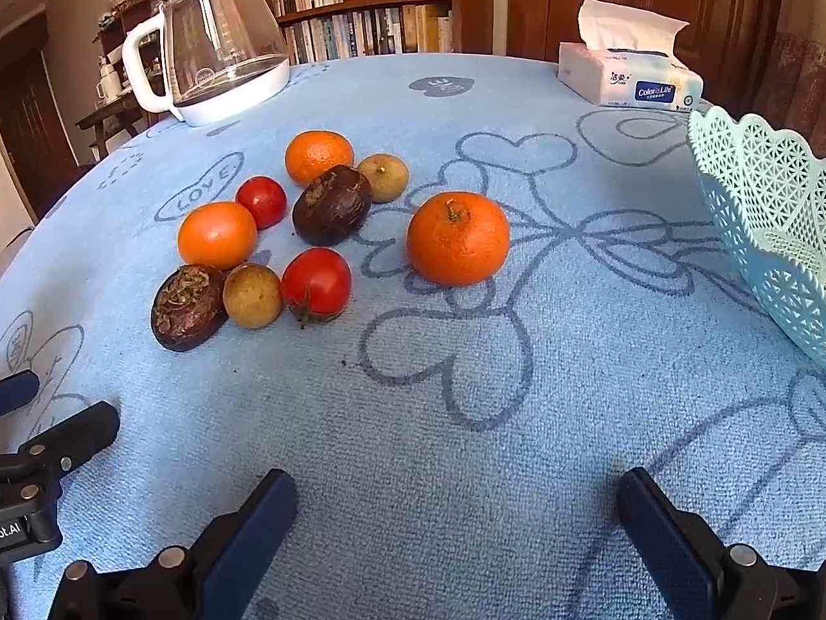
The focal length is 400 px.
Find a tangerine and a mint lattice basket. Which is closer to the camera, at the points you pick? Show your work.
Tangerine: at (459, 235), depth ≈ 13.3 cm
Mint lattice basket: at (766, 206), depth ≈ 18.0 cm
Depths: 13.3 < 18.0
Closer to the camera: tangerine
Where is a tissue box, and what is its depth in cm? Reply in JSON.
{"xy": [609, 78], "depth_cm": 26.0}
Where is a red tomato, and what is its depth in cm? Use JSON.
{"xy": [316, 278], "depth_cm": 13.3}
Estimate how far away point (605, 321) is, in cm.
14.2
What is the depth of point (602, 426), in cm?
11.8
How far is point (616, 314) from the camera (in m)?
0.143
